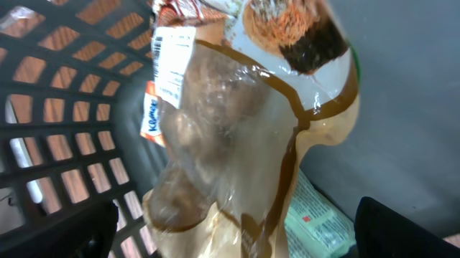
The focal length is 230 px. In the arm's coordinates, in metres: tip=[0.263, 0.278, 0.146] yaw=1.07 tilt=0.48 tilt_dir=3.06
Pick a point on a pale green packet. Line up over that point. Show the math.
Pale green packet: at (320, 231)
Where the gripper would land: (237, 197)
Offset right in the picture ≈ 0.052 m
Offset up in the picture ≈ -0.048 m
Picture right, in the arm's axes = (cos(yaw), sin(yaw)) = (cos(1.07), sin(1.07)) = (0.480, 0.877)
Picture up, in the arm's axes = (-sin(yaw), cos(yaw)) = (-0.877, 0.480)
Move = offset right × picture right + offset up × picture up = 0.052 × (0.480, 0.877) + (-0.048) × (-0.877, 0.480) = (0.067, 0.023) m
New position = tip + move = (0.263, 0.278) + (0.067, 0.023) = (0.330, 0.301) m
Distance to move = √(0.067² + 0.023²) = 0.071 m
Already lined up (within 0.02 m)? 0.071 ≥ 0.02, so no
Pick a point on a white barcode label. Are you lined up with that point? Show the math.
White barcode label: at (173, 39)
Where the gripper would land: (237, 197)
Offset right in the picture ≈ -0.036 m
Offset up in the picture ≈ 0.081 m
Picture right, in the arm's axes = (cos(yaw), sin(yaw)) = (cos(1.07), sin(1.07)) = (0.480, 0.877)
Picture up, in the arm's axes = (-sin(yaw), cos(yaw)) = (-0.877, 0.480)
Move = offset right × picture right + offset up × picture up = -0.036 × (0.480, 0.877) + 0.081 × (-0.877, 0.480) = (-0.088, 0.007) m
New position = tip + move = (0.263, 0.278) + (-0.088, 0.007) = (0.175, 0.285) m
Distance to move = √((-0.088)² + 0.007²) = 0.088 m
Lined up (within 0.02 m)? 0.088 ≥ 0.02, so no
